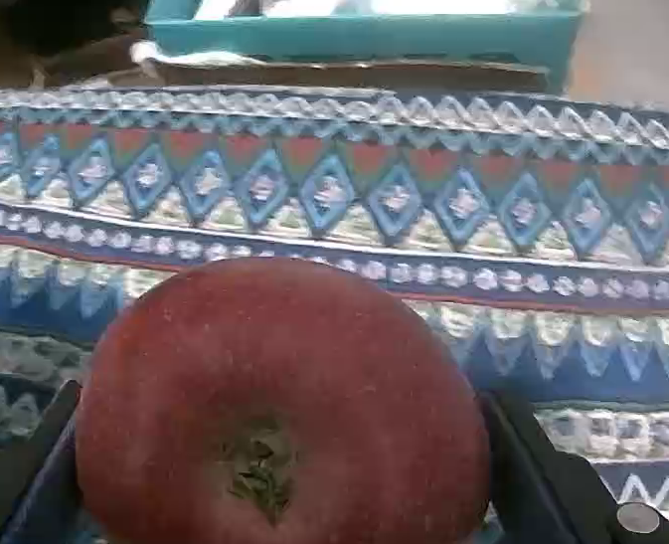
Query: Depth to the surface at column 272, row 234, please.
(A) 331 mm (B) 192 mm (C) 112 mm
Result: (A)
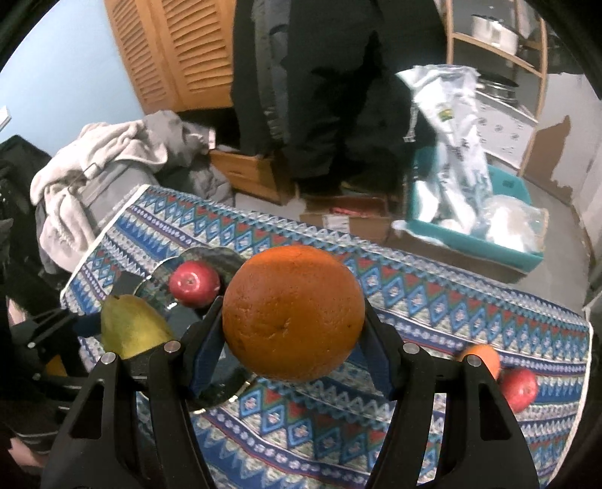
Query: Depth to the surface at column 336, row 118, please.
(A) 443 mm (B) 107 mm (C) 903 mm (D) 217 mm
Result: (A)
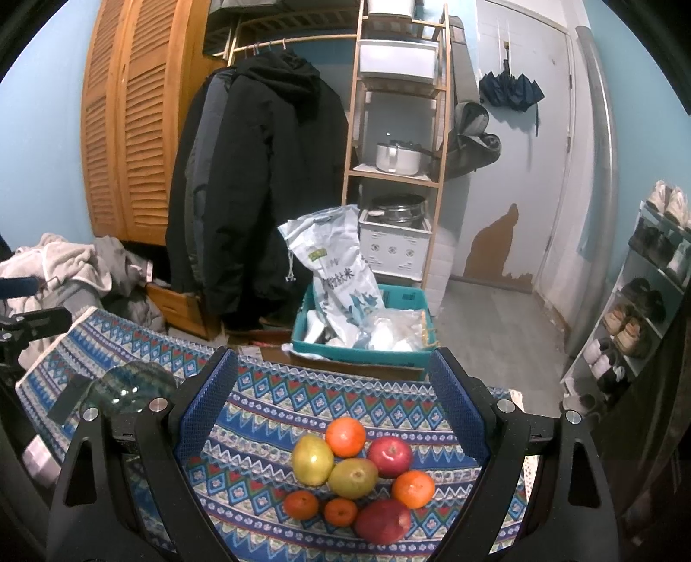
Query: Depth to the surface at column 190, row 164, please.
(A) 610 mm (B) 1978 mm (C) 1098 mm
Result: (A)
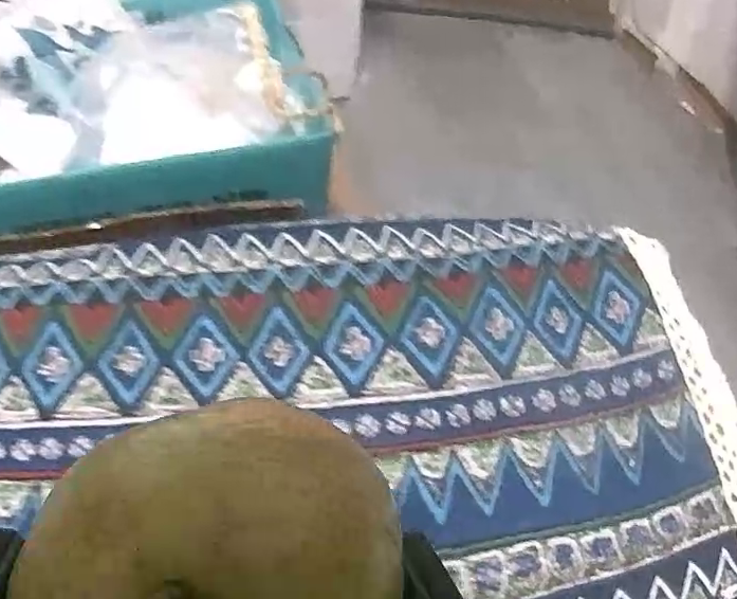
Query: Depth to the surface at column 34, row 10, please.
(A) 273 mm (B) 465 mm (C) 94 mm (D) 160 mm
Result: (B)
